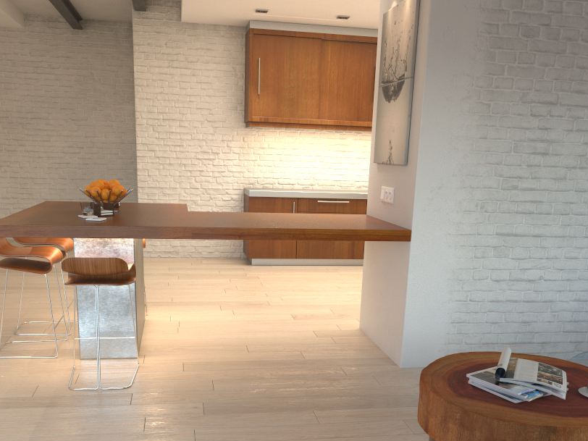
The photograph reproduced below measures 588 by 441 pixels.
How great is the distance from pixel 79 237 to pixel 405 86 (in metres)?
2.21

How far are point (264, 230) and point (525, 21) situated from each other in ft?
6.53

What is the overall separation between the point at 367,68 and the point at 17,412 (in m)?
6.06

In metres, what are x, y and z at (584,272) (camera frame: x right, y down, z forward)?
(1.97, 0.35, 4.28)

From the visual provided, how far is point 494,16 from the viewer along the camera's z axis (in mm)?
3972

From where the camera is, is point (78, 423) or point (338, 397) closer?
point (78, 423)

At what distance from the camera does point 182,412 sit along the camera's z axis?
3260mm

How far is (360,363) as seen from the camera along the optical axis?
417 centimetres

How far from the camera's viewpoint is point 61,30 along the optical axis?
9193 millimetres

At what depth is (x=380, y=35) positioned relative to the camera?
480 cm

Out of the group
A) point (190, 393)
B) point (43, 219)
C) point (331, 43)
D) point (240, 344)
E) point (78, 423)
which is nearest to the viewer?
point (78, 423)

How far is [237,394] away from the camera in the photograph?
3544 mm

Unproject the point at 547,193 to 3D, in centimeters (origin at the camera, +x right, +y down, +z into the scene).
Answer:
(164, -17, 416)

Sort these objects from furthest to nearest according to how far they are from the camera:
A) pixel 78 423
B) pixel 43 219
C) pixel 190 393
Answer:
1. pixel 43 219
2. pixel 190 393
3. pixel 78 423

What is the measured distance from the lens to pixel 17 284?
628cm

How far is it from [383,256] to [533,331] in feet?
3.78

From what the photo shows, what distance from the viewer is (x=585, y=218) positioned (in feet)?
13.9

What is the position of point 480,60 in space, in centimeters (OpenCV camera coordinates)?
(112, -94, 399)

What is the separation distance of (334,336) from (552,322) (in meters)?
1.57

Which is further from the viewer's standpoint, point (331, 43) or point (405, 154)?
point (331, 43)

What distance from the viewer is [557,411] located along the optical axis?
2.31 m

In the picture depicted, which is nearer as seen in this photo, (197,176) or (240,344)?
(240,344)

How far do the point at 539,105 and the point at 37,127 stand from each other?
7.30 metres
